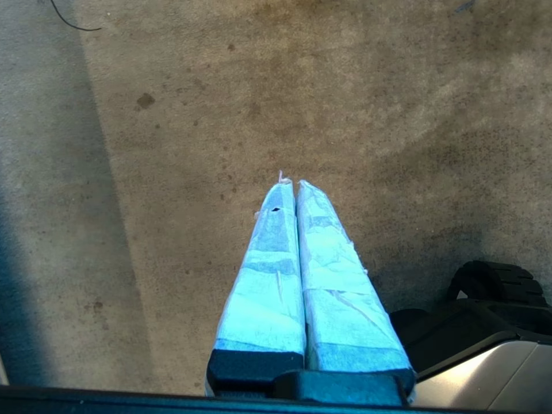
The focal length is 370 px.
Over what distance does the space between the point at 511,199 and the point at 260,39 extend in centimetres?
43.1

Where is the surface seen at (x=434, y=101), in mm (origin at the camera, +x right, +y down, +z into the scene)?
(219, -146, 528)

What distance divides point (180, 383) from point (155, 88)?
1.571 ft

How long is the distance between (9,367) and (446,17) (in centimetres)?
85.9

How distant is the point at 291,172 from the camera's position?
0.54 meters

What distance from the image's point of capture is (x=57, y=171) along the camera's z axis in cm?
53.1

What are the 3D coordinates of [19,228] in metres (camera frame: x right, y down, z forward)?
(-0.393, 0.033, 0.549)

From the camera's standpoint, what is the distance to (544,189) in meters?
0.56

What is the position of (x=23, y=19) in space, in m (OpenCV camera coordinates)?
(-0.340, -0.252, 0.486)

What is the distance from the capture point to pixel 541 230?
0.58m

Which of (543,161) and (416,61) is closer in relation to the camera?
(416,61)

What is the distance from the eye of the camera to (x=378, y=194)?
1.821 feet

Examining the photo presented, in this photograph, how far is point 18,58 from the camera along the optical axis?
1.628 feet

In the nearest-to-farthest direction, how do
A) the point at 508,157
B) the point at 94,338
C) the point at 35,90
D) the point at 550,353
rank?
the point at 550,353
the point at 35,90
the point at 508,157
the point at 94,338

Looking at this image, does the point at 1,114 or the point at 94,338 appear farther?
the point at 94,338

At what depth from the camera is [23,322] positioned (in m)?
0.58

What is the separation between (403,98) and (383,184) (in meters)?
0.12

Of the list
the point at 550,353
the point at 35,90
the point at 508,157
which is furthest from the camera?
the point at 508,157

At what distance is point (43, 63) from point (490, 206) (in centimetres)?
67.0

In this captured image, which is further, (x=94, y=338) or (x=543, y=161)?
(x=94, y=338)

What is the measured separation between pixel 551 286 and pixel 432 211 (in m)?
0.23

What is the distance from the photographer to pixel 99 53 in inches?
19.60

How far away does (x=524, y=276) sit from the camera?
1.628ft
